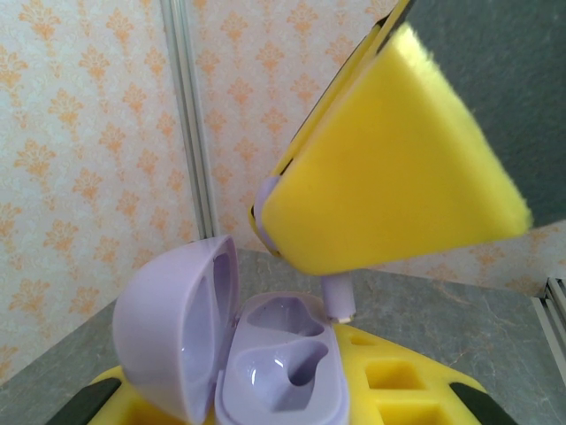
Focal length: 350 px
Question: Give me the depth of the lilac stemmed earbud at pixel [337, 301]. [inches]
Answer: 2.8 inches

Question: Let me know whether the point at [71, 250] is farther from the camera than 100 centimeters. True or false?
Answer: false

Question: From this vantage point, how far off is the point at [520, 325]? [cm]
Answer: 52.5 centimeters

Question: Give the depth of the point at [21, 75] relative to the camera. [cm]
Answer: 47.1 centimeters

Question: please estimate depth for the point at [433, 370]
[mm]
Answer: 62 millimeters

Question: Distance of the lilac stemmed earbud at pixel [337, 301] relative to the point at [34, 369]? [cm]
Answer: 60.6 centimeters

